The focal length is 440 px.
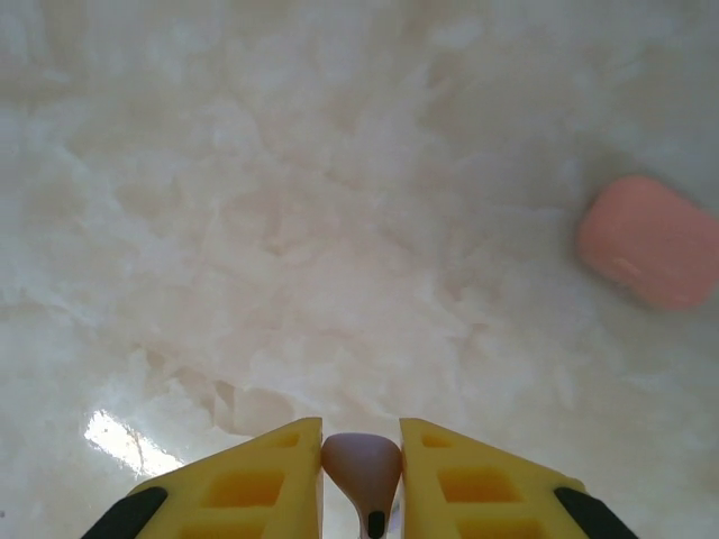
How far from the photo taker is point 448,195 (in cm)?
20.8

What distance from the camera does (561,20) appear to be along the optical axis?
0.21 m

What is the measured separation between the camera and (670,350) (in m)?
0.20

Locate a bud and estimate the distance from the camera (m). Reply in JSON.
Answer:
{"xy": [362, 463], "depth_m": 0.086}

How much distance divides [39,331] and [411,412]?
0.18 m

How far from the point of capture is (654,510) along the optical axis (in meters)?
0.20

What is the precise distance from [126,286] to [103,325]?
21mm

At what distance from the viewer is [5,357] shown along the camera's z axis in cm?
21.0

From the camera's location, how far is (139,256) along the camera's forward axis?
0.691ft

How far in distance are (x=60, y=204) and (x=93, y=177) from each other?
0.02 metres

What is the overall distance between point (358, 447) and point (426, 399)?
12.1cm

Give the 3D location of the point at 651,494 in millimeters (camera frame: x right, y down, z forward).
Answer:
(132, 100, 198)

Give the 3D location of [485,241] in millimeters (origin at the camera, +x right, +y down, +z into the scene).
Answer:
(59, -15, 206)

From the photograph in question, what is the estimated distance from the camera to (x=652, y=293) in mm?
188

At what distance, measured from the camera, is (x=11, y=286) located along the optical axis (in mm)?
211
